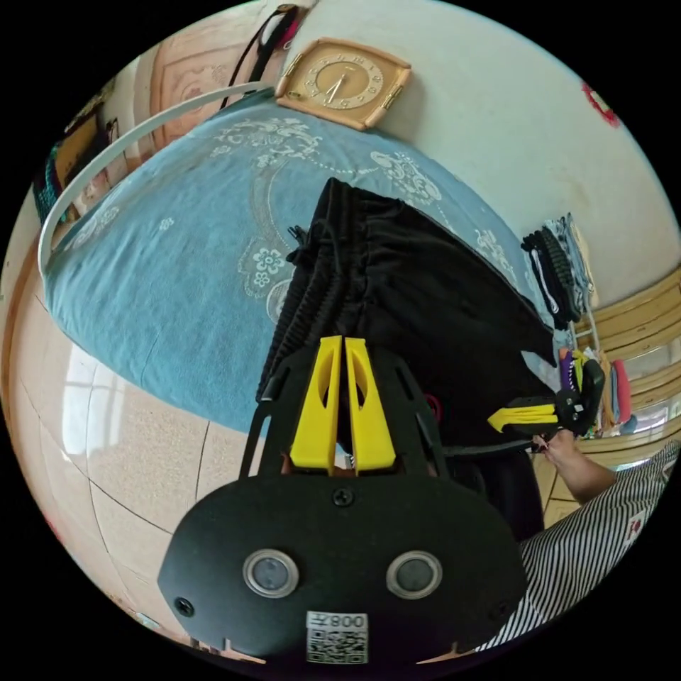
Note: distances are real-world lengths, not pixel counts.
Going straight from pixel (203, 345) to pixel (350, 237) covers 0.254 meters.
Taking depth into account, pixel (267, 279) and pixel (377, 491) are 0.262 meters apart.
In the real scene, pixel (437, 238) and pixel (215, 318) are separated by 0.433 meters, point to point.
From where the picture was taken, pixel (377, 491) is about 0.048 meters away.
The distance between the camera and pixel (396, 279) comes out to 0.288 meters.
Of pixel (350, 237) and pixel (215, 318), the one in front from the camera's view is pixel (215, 318).
